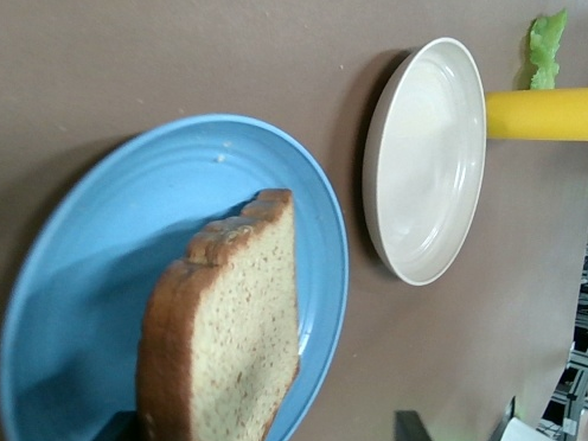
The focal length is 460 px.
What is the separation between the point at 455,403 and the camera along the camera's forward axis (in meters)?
0.600

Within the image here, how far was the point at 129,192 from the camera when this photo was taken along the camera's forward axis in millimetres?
198

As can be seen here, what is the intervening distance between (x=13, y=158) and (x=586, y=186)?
4.158 ft

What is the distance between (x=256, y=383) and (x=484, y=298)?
0.502 meters

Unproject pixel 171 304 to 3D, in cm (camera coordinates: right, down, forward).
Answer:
(-4.1, 2.8, 15.2)

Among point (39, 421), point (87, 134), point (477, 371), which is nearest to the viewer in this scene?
point (39, 421)

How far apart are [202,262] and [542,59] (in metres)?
0.607

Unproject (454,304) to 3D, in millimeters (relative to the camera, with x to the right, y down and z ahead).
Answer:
(190, 99, 534)

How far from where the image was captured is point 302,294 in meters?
0.289

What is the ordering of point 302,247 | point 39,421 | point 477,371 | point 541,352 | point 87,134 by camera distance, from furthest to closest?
point 541,352
point 477,371
point 302,247
point 87,134
point 39,421

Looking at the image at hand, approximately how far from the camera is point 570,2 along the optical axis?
725 millimetres

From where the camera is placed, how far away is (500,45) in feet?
1.716

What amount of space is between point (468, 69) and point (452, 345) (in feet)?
1.067

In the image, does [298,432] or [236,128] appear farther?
[298,432]

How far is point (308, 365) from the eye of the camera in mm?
296

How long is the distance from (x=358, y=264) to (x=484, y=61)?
0.286 m

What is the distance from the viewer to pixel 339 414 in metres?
0.371

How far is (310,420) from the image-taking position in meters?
0.338

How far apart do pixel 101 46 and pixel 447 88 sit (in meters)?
0.310

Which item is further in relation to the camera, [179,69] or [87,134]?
[179,69]

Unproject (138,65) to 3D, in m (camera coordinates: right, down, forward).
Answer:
(-0.067, -0.067, 0.203)

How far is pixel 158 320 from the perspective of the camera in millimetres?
150

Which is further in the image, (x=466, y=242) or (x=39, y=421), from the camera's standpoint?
(x=466, y=242)
